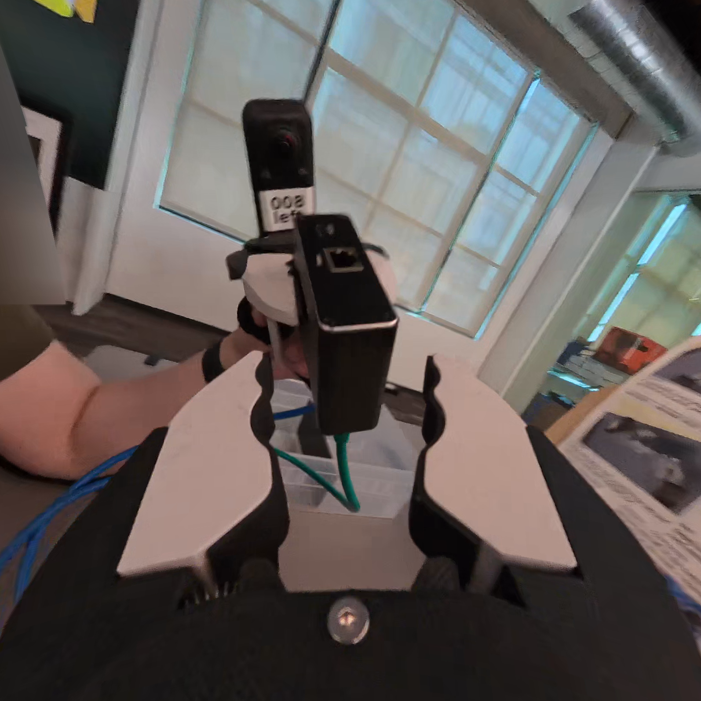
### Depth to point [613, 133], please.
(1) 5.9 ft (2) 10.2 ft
(2)

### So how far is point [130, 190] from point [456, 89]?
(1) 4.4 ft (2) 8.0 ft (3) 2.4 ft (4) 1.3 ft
(2)

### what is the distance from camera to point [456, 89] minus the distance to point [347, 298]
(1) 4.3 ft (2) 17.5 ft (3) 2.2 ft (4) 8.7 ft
(4)

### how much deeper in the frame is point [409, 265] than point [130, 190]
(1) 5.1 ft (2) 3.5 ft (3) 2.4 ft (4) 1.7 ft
(3)

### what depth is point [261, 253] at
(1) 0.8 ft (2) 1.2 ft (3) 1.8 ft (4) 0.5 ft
(1)

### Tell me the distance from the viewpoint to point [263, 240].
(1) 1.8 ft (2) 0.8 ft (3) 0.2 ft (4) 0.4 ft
(2)

